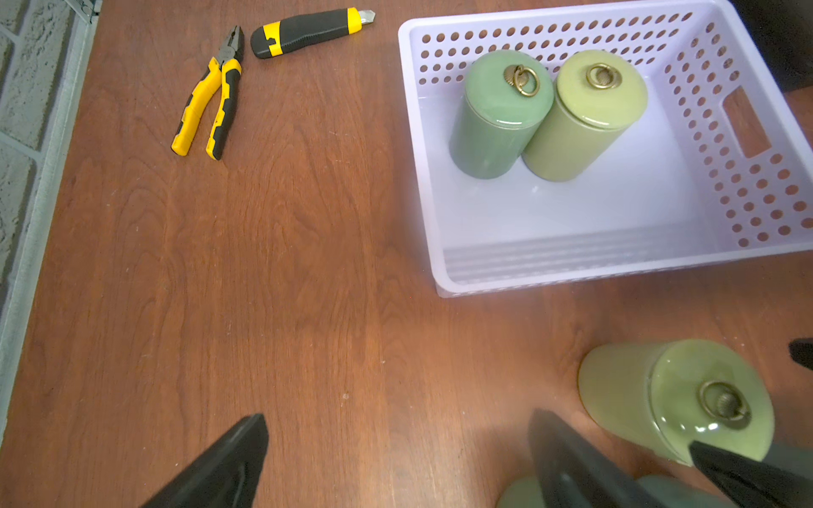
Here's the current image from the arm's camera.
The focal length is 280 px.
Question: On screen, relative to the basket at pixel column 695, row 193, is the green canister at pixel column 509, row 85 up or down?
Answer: up

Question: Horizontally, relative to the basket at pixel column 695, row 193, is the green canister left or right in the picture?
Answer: left

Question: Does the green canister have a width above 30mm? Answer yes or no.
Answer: yes

